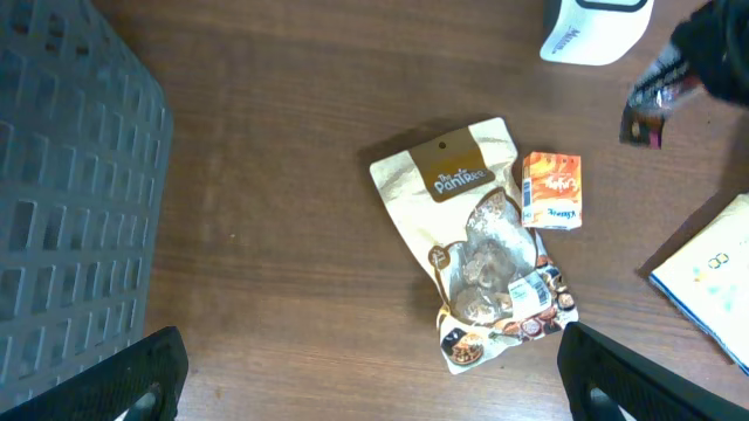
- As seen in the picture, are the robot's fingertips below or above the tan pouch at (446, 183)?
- below
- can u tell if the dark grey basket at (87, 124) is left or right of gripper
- left
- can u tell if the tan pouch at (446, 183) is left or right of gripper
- right
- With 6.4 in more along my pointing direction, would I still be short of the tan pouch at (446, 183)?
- yep
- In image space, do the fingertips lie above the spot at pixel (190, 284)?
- nope
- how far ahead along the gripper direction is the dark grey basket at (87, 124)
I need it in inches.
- 7.2 in
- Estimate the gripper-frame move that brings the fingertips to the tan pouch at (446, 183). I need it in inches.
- right 2.7 in; down 2.6 in; forward 10.7 in
